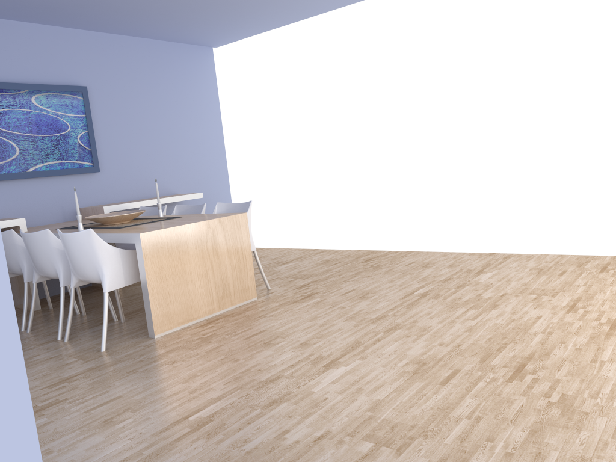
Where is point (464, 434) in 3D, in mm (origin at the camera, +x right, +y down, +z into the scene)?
(583, 761, 1993)

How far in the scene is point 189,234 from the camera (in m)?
3.82

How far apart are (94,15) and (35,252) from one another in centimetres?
263

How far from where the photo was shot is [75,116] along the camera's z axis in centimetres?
552

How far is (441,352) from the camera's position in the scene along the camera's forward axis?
2812mm

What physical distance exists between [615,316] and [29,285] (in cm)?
459

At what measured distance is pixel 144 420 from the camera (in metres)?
2.39

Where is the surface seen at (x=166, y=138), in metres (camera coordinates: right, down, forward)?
(-1.72, -1.12, 6.49)

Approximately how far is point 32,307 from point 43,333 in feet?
0.78

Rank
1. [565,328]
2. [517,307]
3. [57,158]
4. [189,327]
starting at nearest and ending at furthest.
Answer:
[565,328]
[517,307]
[189,327]
[57,158]

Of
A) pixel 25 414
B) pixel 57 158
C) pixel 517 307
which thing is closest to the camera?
pixel 25 414

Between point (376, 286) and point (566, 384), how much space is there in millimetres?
2147

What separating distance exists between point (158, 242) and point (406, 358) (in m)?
1.84

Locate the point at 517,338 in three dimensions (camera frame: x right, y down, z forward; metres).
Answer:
(1.14, 0.58, 2.90)

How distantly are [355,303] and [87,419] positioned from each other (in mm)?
2035

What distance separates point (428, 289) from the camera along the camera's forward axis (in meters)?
4.12

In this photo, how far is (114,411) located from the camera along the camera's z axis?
2.52 meters

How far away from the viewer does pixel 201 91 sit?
6.92m

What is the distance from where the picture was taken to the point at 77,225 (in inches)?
186

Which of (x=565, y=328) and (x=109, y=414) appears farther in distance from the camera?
(x=565, y=328)

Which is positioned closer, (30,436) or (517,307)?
(30,436)

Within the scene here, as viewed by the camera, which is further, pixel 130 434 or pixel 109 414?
pixel 109 414

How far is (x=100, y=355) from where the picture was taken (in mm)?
3366
